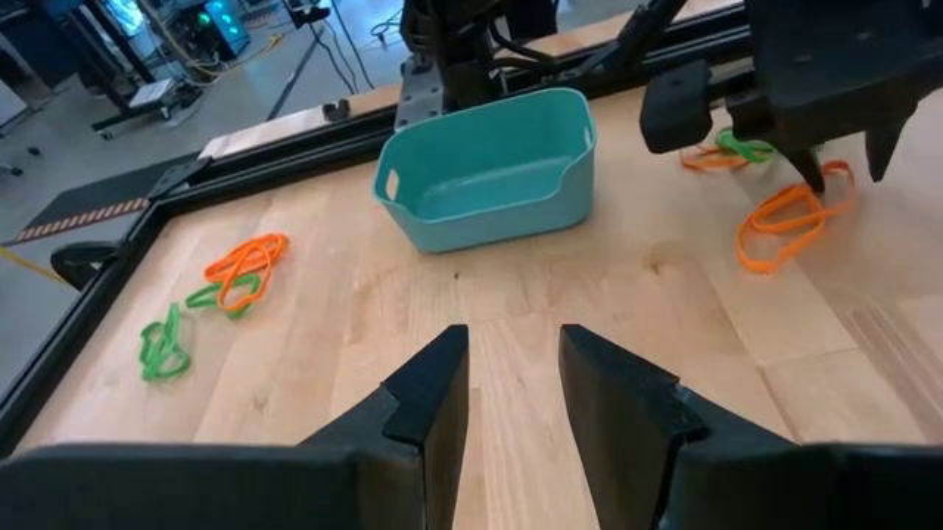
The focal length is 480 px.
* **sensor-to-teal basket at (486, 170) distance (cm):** 39.3
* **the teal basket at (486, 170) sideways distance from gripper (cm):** 0.2 left
